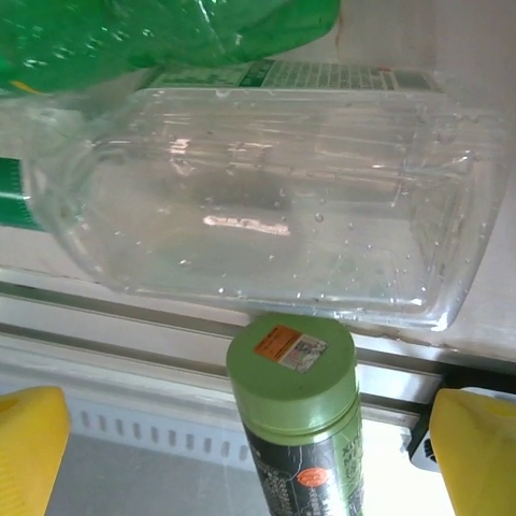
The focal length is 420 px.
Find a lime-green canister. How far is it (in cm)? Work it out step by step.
Location: (302, 430)
Edges: (242, 421), (360, 411)
Size in pixels = sqrt((360 - 242)**2 + (421 - 411)**2) = 118 px
Real size ~ 4.5 cm
Distance = focal length * real size / size in pixels = 420 * 4.5 / 118 = 16.0 cm
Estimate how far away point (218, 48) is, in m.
0.087
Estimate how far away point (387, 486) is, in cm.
24.7
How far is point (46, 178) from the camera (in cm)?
10.7
